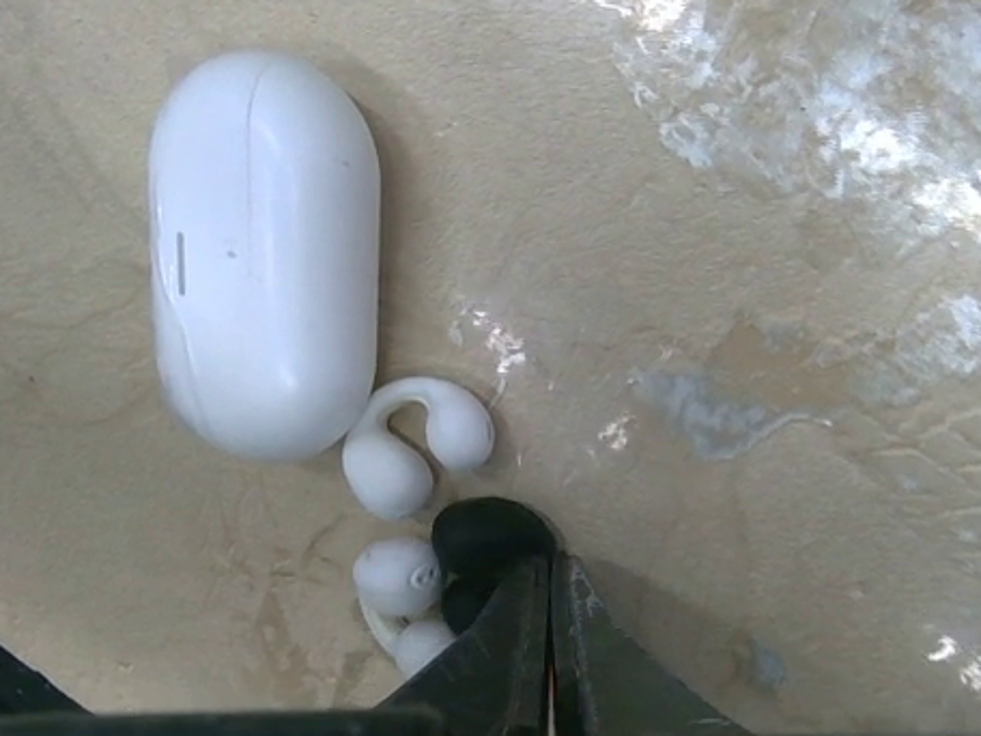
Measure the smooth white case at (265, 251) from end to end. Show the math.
True span ≈ 6.4 cm
Edge pixels: (265, 52), (265, 459)
Span in pixels = 459 - 52 = 407 px
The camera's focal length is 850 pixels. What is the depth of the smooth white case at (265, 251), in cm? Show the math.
Distance from the camera = focal length × true span / span in pixels = 850 × 6.4 / 407 = 13.4 cm
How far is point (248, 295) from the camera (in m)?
0.133
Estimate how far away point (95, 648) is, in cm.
19.1
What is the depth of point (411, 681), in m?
0.088
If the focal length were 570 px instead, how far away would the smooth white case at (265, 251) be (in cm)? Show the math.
Distance from the camera = focal length × true span / span in pixels = 570 × 6.4 / 407 = 9.0 cm
